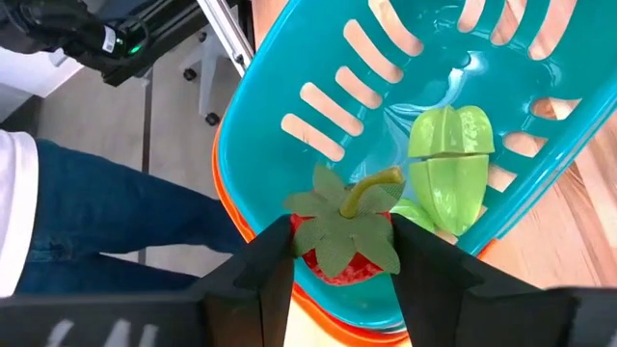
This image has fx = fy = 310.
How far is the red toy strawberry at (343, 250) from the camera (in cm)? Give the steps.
Actual size ~ 3.0 cm
Edges: (342, 285), (345, 186)
Size in the image = sqrt((345 - 342)**2 + (285 - 186)**2) = 99 px
Depth = focal length * actual size / size in the image = 310 * 3.0 / 99 = 9.4 cm
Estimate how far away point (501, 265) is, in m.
0.191
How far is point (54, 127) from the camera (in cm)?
288.6
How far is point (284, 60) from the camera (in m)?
0.200
